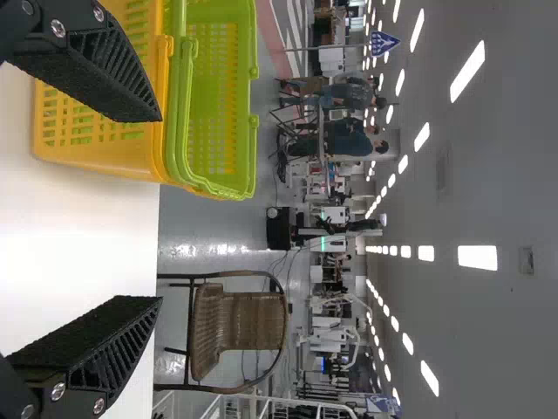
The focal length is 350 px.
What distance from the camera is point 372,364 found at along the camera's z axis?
835.7 cm

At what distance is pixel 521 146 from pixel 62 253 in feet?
12.530

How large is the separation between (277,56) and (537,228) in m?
4.285

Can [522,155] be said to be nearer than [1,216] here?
No

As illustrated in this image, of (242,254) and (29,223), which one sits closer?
(29,223)

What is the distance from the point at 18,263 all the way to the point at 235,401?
3.289 meters

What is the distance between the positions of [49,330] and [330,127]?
18.607 ft

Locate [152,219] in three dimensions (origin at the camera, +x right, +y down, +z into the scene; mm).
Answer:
(-257, 24, 676)

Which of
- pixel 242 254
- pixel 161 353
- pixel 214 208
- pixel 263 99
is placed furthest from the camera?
pixel 263 99

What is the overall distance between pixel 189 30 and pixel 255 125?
0.217 meters

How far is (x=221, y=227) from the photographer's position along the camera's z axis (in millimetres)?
2995

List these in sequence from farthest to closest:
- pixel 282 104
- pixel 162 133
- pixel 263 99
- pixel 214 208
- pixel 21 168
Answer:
pixel 282 104, pixel 263 99, pixel 214 208, pixel 21 168, pixel 162 133

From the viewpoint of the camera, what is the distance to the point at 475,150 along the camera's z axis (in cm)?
426.4

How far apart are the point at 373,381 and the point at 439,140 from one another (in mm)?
5970

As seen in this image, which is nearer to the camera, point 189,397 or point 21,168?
point 21,168

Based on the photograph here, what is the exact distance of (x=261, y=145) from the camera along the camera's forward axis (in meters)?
4.485

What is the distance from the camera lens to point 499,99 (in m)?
3.645

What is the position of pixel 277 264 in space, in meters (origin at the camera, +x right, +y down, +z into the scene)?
(-0.078, 0.871, 5.222)

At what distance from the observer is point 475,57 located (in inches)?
163.09

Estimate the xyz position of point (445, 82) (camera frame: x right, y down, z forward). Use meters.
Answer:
(2.513, -1.932, 5.258)

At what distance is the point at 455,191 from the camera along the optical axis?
4955 millimetres

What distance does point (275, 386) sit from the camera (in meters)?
5.110

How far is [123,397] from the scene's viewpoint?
1.909ft
